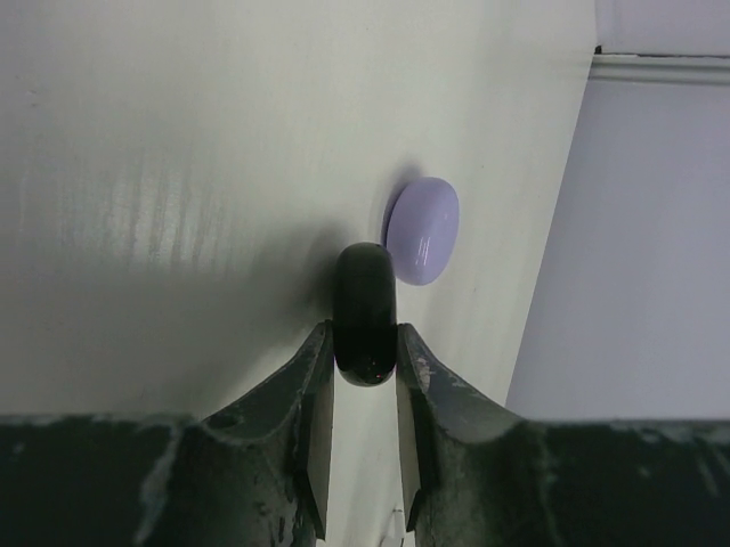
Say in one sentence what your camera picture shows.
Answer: The picture shows my gripper holding a shiny black rounded object over a pale surface, with a lilac oval object next to it.
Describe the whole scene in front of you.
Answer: My two dark gripper fingers are holding a glossy black rounded object above a pale, smooth surface. Just beyond it is a shiny lilac oval object. A plain greyish-lilac area lies past the edge of the surface on the right.
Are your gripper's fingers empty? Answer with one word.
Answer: No
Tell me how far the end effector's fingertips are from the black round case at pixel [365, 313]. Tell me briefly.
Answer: About 1.6 centimeters straight-line.
